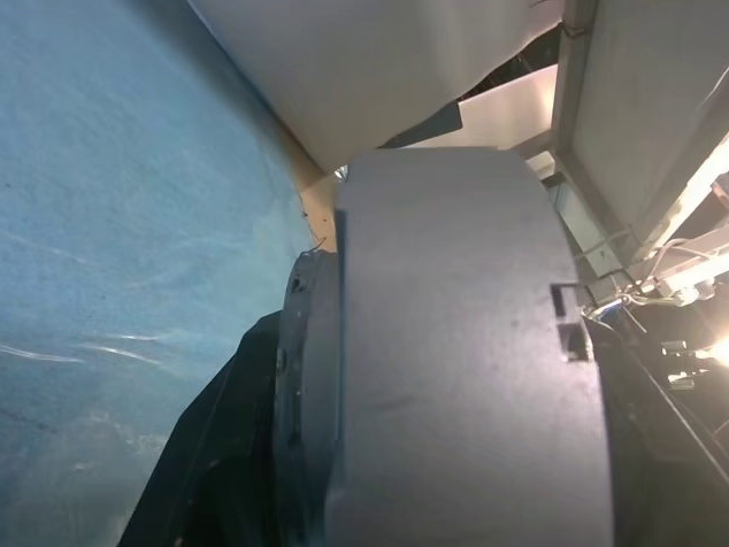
How far away from the viewer does the housing near (x=454, y=366) sit? [millimetres] Answer in a sentence. From where the picture was taken, the housing near (x=454, y=366) is about 57 mm away.
Tell me how far into the scene the point at (x=244, y=31) sits, measured from the camera. [millimetres] Answer in a sentence. The estimated depth of the point at (x=244, y=31) from the camera is 470 mm.
What is the depth value of the point at (x=55, y=282)? [millimetres] Answer in a sentence. The picture puts the point at (x=55, y=282) at a depth of 144 mm.
How much distance separates the camera from the point at (x=108, y=505)? [millimetres] Answer in a sentence. The point at (x=108, y=505) has a depth from the camera of 125 mm.
The point at (x=490, y=170) and the point at (x=316, y=187): how much farther off is the second one? [millimetres] Answer in a sentence. With the point at (x=490, y=170) set to zero depth, the point at (x=316, y=187) sits at 535 mm.
